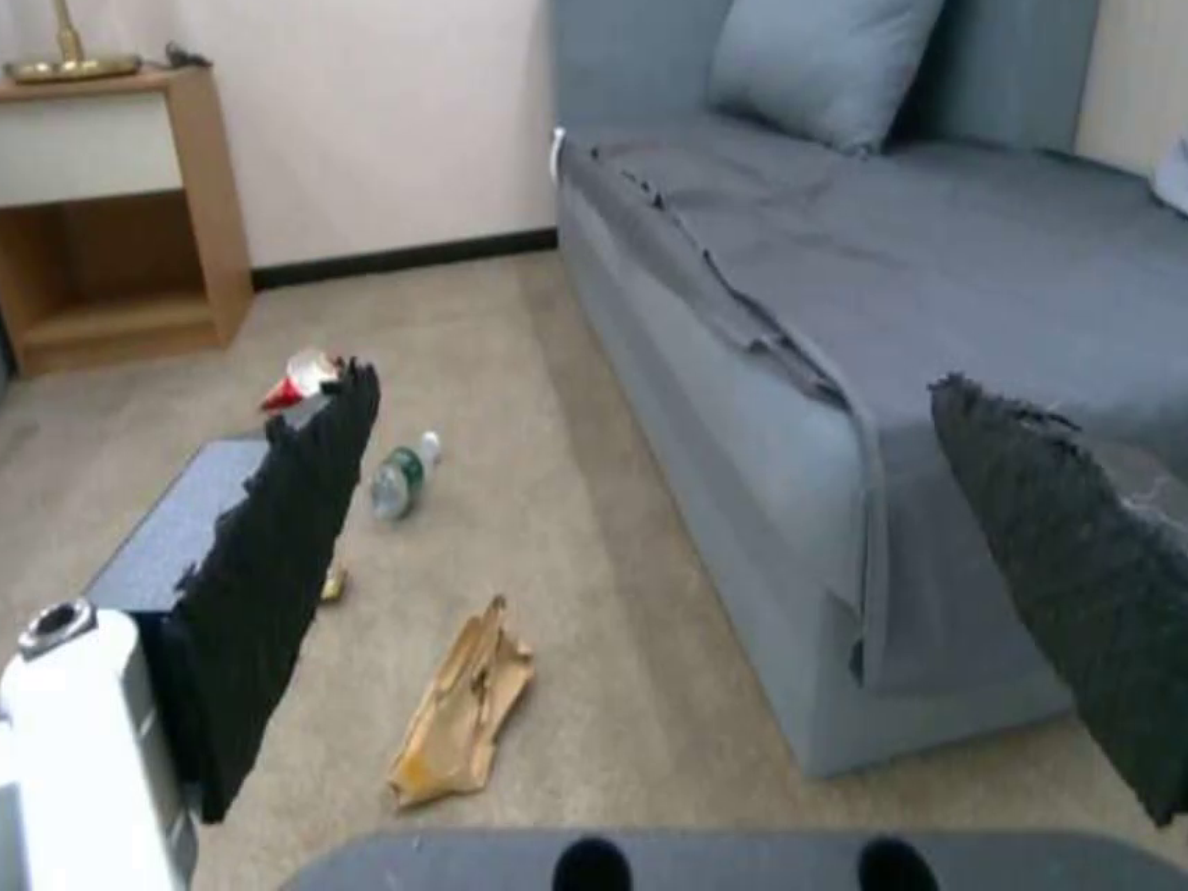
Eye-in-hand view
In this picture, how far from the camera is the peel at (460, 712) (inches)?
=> About 27.0 inches from the camera.
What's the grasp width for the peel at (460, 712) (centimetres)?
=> Looks like 8.4 centimetres.
